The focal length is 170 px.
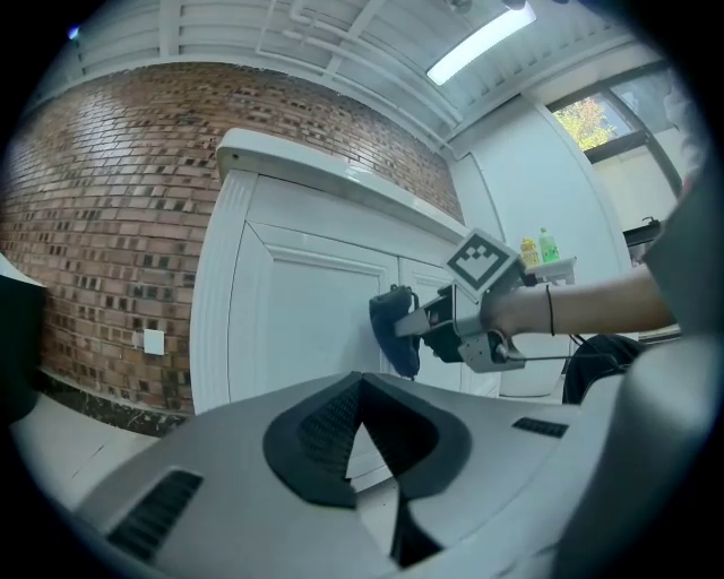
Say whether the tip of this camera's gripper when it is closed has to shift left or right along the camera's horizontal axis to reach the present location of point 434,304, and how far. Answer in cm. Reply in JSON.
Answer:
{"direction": "right", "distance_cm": 8.5}

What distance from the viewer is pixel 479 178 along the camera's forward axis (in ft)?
5.134

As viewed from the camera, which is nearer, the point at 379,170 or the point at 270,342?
the point at 270,342

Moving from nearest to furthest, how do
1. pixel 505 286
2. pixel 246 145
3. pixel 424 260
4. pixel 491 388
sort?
pixel 505 286 < pixel 246 145 < pixel 424 260 < pixel 491 388

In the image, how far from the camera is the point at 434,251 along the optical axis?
0.449 metres

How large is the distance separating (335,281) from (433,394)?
9.32 inches

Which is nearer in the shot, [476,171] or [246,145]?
[246,145]

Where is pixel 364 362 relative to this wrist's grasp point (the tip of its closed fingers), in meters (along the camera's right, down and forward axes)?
(-0.001, 0.082, 0.182)

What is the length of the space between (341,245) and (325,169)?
13.7 centimetres

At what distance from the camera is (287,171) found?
0.242 meters

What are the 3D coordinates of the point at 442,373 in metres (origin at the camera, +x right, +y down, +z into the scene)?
(0.217, 0.230, 0.398)

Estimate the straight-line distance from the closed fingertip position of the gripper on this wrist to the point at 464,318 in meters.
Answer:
0.116

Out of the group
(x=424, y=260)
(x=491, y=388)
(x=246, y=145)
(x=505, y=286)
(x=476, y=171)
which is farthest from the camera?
(x=476, y=171)

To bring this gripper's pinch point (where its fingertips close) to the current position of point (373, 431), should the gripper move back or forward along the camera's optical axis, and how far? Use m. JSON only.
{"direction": "back", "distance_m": 0.023}

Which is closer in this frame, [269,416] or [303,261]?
[269,416]

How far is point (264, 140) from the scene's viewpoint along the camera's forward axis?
0.201 m

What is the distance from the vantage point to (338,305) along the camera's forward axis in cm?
28.4

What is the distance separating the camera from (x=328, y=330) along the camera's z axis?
0.878 ft

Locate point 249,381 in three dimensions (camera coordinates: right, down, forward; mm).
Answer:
(-151, 129, 190)

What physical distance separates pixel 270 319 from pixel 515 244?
1945 mm

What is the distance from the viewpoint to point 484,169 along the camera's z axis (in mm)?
1493

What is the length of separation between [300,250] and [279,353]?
16.0 centimetres

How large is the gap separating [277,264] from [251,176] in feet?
0.531

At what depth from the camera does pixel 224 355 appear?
180mm

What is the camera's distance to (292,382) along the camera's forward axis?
223 millimetres

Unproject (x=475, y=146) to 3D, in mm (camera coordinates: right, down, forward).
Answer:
(1457, -1789, 1550)

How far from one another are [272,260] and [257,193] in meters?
0.119
